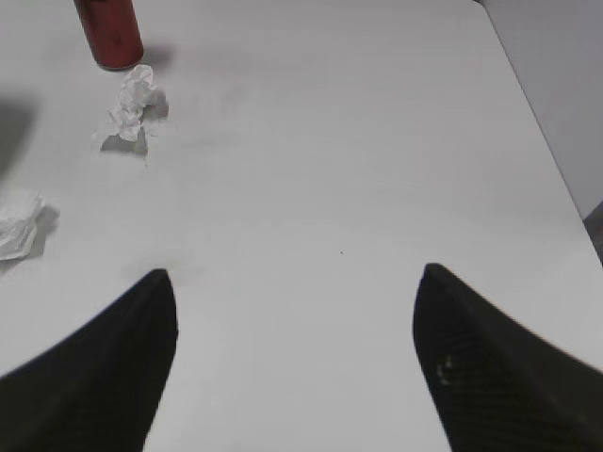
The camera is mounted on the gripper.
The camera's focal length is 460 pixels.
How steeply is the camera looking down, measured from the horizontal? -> Approximately 55 deg
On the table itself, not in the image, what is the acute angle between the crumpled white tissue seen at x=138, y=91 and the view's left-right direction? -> Approximately 83 deg
